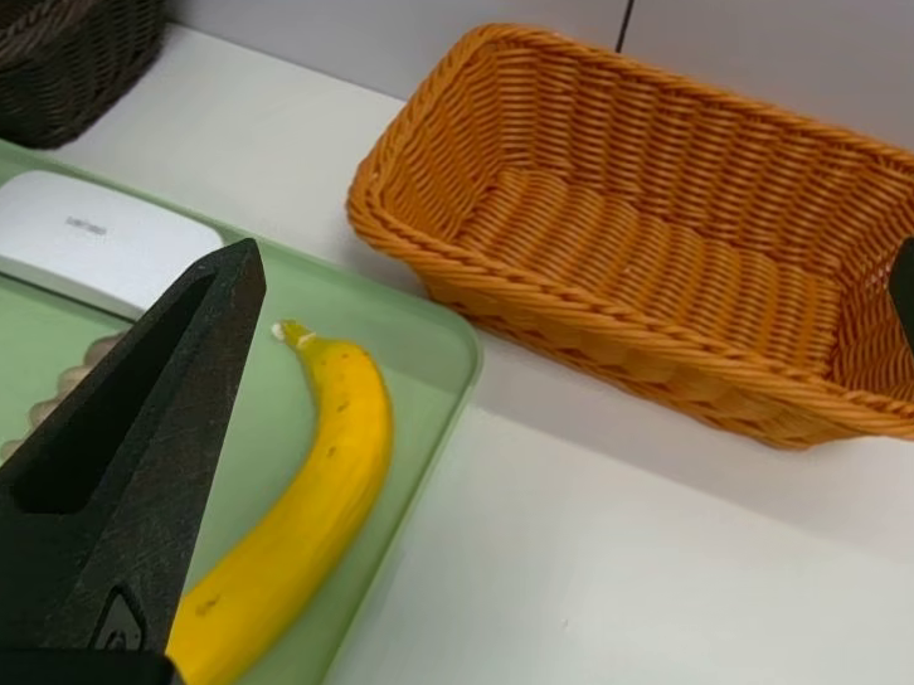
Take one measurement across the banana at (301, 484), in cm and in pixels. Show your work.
Physical span: about 15.3 cm
Edge pixels: (234, 680), (350, 342)
Span in the image = sqrt((350 - 234)^2 + (680 - 342)^2) = 357 px
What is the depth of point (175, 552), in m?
0.088
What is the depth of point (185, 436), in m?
0.091
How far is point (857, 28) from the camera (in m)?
0.424
